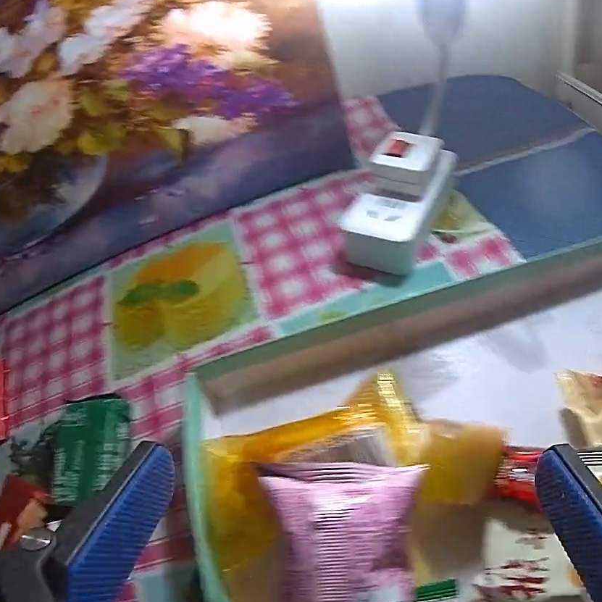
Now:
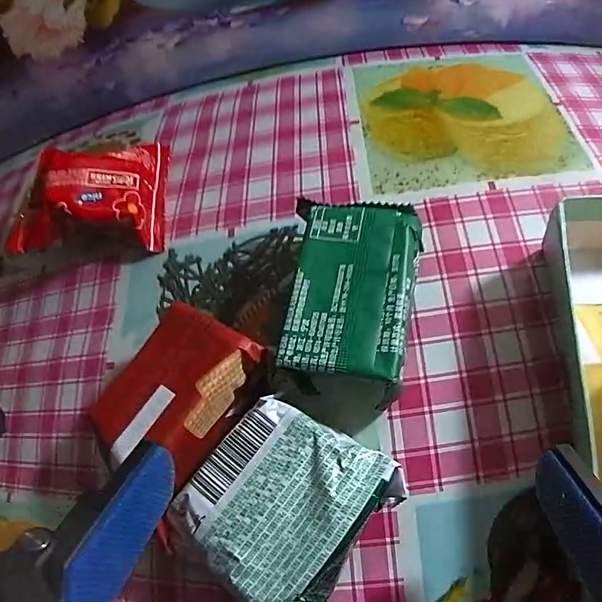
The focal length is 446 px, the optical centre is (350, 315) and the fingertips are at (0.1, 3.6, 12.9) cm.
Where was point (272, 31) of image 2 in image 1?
[58, 254]
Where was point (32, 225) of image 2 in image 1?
out of view
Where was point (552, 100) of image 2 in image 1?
[240, 261]
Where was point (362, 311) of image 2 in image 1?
[89, 467]
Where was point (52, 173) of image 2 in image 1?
out of view
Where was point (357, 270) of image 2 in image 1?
[85, 442]
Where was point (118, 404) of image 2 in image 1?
out of view
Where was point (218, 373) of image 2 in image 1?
[25, 512]
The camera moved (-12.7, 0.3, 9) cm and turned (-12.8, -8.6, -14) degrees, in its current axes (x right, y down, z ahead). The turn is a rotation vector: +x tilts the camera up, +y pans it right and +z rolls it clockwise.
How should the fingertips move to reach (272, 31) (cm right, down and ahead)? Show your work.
Match in image 1: (58, 254)
Lens distortion: too large to triangulate
Estimated depth: about 24.3 cm
Right of the camera: about -5.0 cm
Down from the camera: about -18.4 cm
From the fingertips = (right, down, depth) - fingertips = (-5.0, -18.4, 24.3) - (0.1, 3.6, 12.9) = (-5.1, -22.0, 11.4) cm
Is that point where the fingertips would close? no
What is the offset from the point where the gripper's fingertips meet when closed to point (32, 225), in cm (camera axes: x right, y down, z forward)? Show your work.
Match in image 1: out of view, so can't triangulate
Estimated depth: about 17.8 cm
Right of the camera: about -15.8 cm
Down from the camera: about -4.5 cm
From the fingertips = (right, down, depth) - fingertips = (-15.8, -4.5, 17.8) - (0.1, 3.6, 12.9) = (-15.9, -8.1, 4.9) cm
Is that point where the fingertips would close? no
